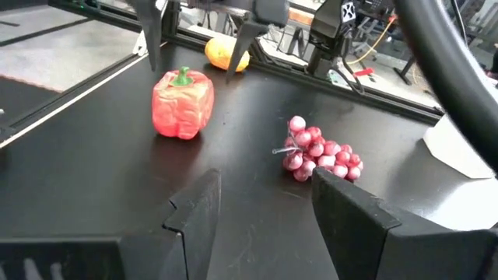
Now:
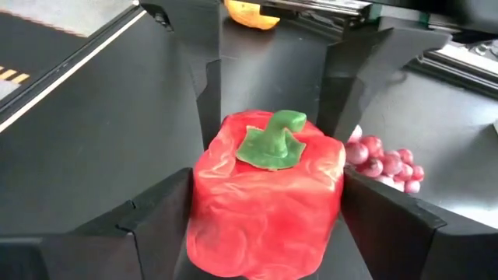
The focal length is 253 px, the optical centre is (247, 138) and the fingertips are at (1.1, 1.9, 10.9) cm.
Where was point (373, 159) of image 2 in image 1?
[315, 142]
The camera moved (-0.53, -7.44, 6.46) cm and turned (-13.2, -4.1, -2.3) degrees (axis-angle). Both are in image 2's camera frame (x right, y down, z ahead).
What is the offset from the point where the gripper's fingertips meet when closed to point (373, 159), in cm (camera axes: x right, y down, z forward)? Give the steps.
Same point in image 1: (315, 142)
Lens distortion: small
Without the rotation = (315, 142) rotated by (13.2, 4.1, 2.3) degrees = (338, 86)
Shift in y = 86 - 159 = -73 px
Pixels from centre = 86 - 138 = -52 px
Depth = (focal length * move down - pixels from centre * move ahead) / shift = (253 * (-7.44) - (-52) * 6.46) / (-73) = (-1882.32 - (-335.92)) / (-73) = -1546.4 / (-73) = 21.2 cm
Right of the camera = (x - centre x) * depth / focal length = (373 - 247) * 21.2 / 253 = 10.6 cm
Down from the camera = (y - centre y) * depth / focal length = (159 - 138) * 21.2 / 253 = 1.8 cm
Offset = (right, down, depth) - fingertips = (10.6, 1.8, 21.2) - (1.1, 1.9, 10.9) = (9.5, -0.1, 10.3) cm
Between the fingers? no
